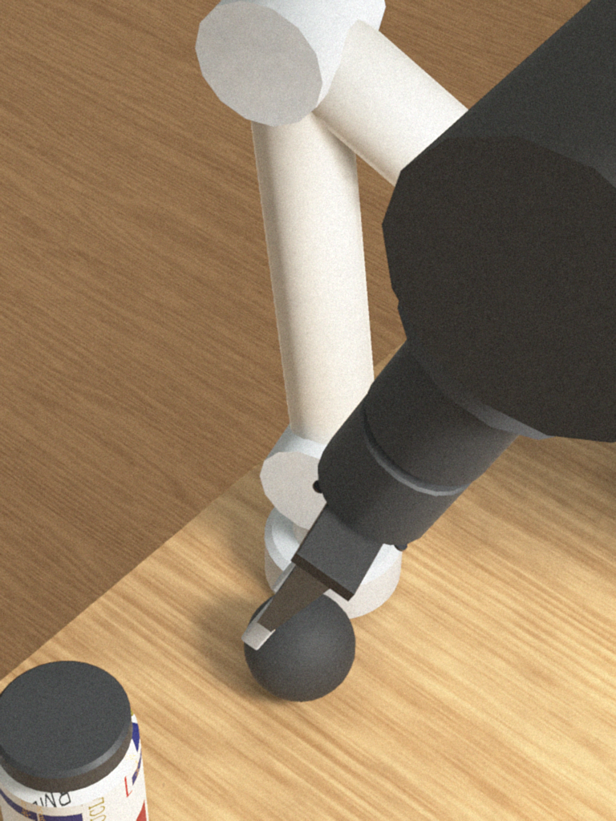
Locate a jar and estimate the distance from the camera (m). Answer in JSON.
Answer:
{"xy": [70, 747], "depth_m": 0.695}

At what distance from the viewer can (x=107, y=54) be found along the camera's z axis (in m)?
2.44

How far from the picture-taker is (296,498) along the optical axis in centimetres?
84.4

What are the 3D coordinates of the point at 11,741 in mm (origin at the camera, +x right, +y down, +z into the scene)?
(-123, 137, 697)

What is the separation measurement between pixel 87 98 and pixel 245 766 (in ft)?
5.46

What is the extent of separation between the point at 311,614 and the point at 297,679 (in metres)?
0.03

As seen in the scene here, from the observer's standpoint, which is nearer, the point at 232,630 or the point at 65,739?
the point at 65,739

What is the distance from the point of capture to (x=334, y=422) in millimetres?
812

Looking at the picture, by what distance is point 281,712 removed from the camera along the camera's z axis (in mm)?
858

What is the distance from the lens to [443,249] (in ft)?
1.52

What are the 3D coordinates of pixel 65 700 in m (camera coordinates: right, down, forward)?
(-0.102, 0.122, 0.711)

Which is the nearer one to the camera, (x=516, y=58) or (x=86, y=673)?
(x=86, y=673)

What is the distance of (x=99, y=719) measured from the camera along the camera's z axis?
2.312 feet

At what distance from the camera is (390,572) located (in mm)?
889

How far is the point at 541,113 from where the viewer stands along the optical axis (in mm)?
430

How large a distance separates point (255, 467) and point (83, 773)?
316mm

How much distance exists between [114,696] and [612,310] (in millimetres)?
350

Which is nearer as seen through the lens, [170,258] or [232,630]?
[232,630]
